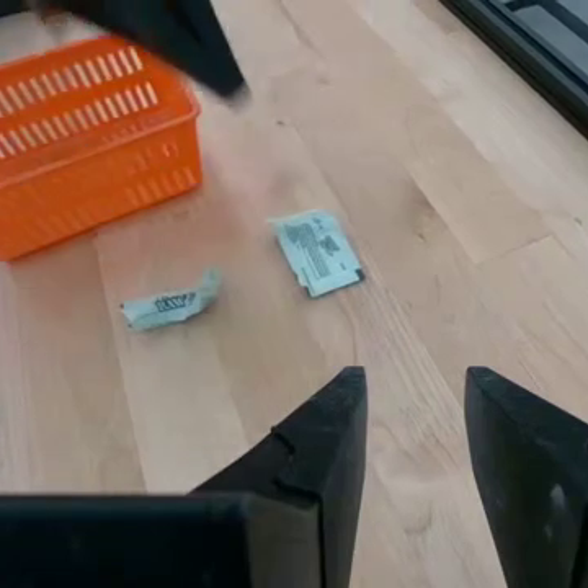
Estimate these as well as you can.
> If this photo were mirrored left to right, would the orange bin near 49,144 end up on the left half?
no
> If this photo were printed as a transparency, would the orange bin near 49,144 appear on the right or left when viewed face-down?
right
